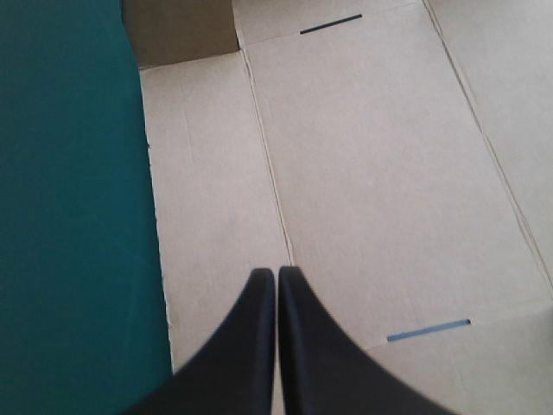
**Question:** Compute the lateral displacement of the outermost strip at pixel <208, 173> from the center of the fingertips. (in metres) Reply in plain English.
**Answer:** Approximately 0.053 m left.

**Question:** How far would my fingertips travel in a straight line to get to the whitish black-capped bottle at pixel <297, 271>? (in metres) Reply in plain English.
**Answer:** I can't tell, because I don't see any whitish black-capped bottle.

